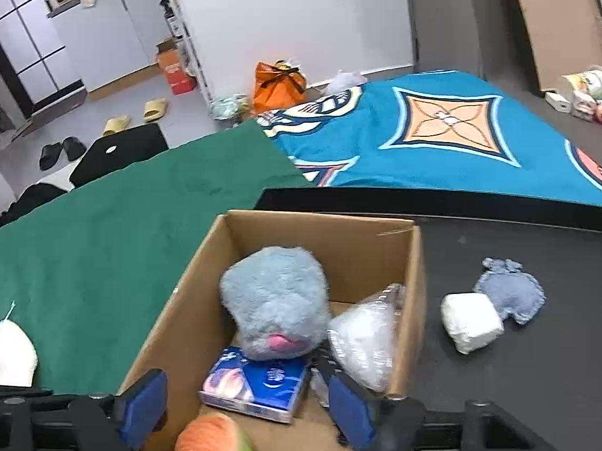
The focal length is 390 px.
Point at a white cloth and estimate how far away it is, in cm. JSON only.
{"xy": [2, 355], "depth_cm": 41.1}
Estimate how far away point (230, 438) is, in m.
0.222
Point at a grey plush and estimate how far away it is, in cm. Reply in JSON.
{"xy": [276, 300], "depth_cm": 25.0}
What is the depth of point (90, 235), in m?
0.518
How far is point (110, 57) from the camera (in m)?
2.189
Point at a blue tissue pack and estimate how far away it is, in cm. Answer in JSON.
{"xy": [257, 384], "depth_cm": 26.9}
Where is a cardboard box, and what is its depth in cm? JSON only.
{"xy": [411, 264], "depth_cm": 22.1}
